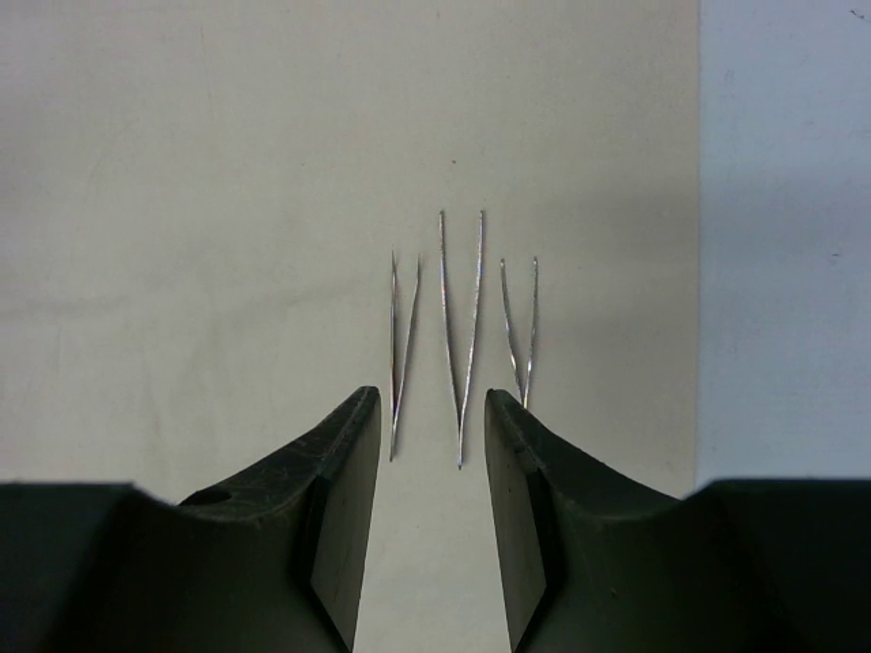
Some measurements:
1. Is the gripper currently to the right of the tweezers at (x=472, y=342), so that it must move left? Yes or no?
No.
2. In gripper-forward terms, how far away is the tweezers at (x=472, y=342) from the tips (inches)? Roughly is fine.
Around 4 in.
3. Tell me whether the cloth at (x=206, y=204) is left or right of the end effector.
Left.
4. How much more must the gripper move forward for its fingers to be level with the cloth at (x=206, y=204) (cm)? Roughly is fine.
Around 16 cm.
